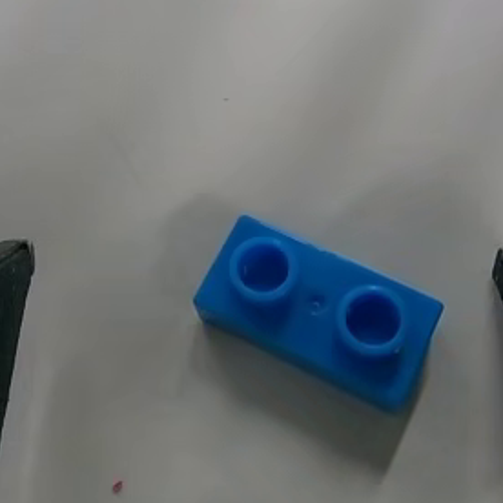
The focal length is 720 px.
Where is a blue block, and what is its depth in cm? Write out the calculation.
Location: (354, 327)
Opposite edges: (215, 258), (421, 360)
Apparent size = √((421 − 215)² + (360 − 258)²) = 230 px
Real size ≈ 3.1 cm
Depth = focal length × real size / apparent size = 720 × 3.1 / 230 = 9.7 cm
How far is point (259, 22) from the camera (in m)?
0.13
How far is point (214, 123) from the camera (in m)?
0.12
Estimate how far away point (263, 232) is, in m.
0.10
